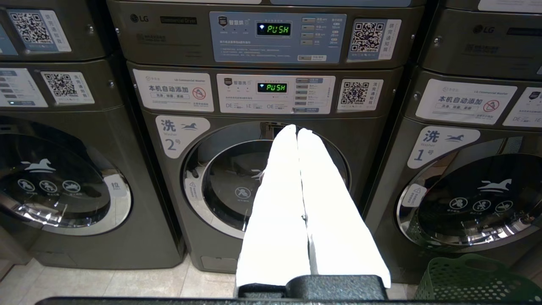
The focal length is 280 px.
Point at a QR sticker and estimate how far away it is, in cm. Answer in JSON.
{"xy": [66, 84], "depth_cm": 68.8}
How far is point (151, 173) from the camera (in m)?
0.94
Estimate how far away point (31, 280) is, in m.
1.25
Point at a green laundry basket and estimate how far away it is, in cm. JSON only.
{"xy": [471, 278], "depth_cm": 103.2}
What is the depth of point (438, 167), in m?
0.80
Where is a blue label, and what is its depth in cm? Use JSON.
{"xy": [256, 37], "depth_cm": 59.3}
